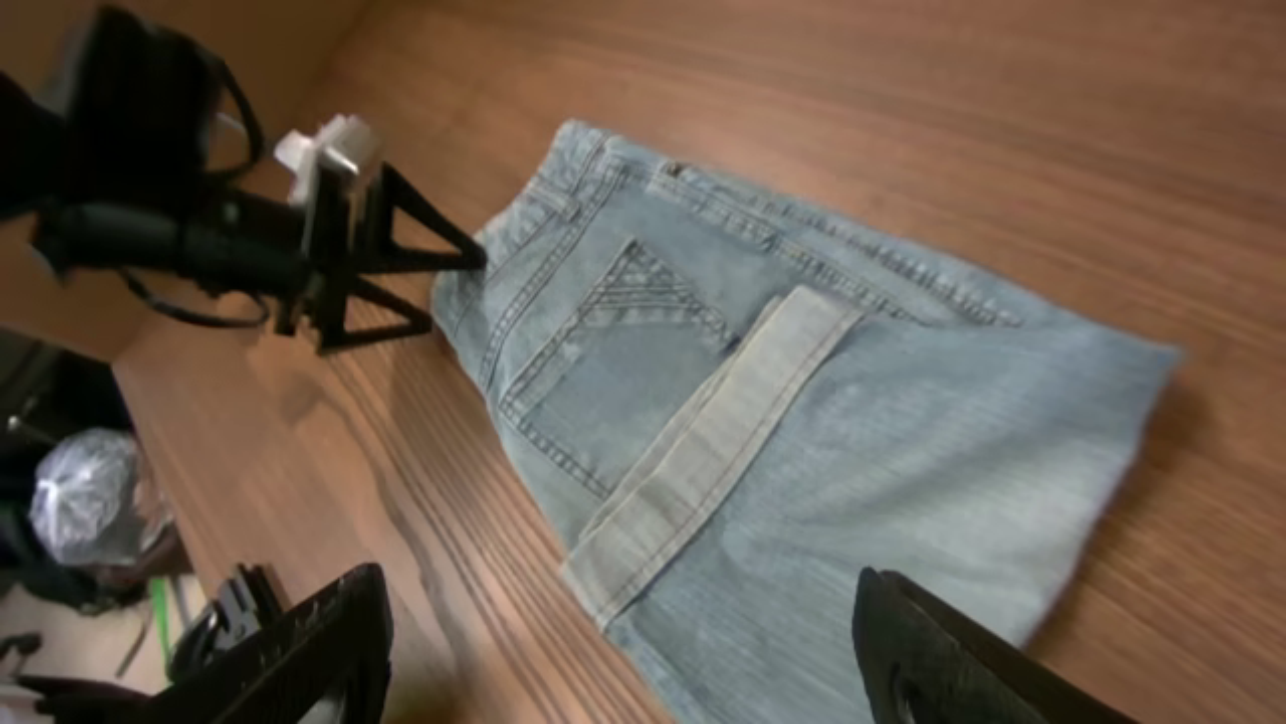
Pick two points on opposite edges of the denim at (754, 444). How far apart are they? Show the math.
Real span ≈ 26.0 cm
Endpoints: (653, 686), (849, 219)
Span in the image = √((849 − 653)² + (686 − 219)²) = 506 px
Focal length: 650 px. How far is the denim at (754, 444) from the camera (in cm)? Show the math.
Depth = focal length × real span / span in the image = 650 × 26.0 / 506 = 33.4 cm
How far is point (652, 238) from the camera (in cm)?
37.7
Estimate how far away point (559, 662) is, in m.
0.354
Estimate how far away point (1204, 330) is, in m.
0.271
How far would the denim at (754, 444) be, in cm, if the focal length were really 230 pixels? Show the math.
Depth = focal length × real span / span in the image = 230 × 26.0 / 506 = 11.8 cm
